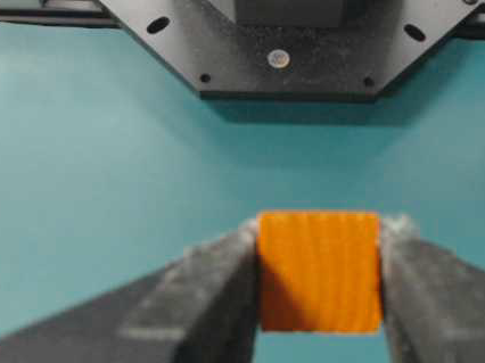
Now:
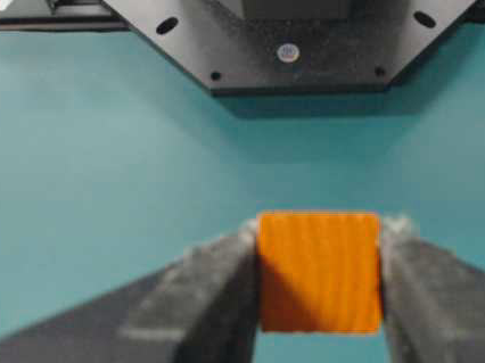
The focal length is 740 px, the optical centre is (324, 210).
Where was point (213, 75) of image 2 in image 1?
[203, 77]
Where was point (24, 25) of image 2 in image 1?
[13, 17]
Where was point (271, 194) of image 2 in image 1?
[256, 198]
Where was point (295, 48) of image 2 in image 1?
[286, 54]
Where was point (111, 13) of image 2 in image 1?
[101, 9]
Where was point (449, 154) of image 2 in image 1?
[433, 166]
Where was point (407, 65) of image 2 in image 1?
[396, 77]
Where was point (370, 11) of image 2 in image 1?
[362, 22]
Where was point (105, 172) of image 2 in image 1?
[89, 169]
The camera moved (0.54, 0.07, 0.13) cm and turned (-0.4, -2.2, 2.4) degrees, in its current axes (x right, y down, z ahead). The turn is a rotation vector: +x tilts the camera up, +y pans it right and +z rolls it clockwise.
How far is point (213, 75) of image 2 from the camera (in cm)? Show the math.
Same point in image 1: (203, 77)
Lens distortion: small
Corrected for the turn = (203, 77) rotated by (0.4, 2.2, -2.4) degrees = (226, 77)
Shift in x = 226 - 213 = 13 px
Pixels from centre = 226 - 324 = -98 px
Depth = (focal length * move right - pixels from centre * move ahead) / shift = (740 * 0.54 - (-98) * 0.13) / 13 = (399.6 - (-12.74)) / 13 = 412.34 / 13 = 31.7 cm
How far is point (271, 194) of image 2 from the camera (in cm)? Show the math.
Same point in image 1: (256, 198)
Lens distortion: small
Corrected for the turn = (256, 198) rotated by (0.4, 2.2, -2.4) degrees = (284, 195)
Shift in x = 284 - 271 = 13 px
Pixels from centre = 284 - 324 = -40 px
Depth = (focal length * move right - pixels from centre * move ahead) / shift = (740 * 0.54 - (-40) * 0.13) / 13 = (399.6 - (-5.2)) / 13 = 404.8 / 13 = 31.1 cm
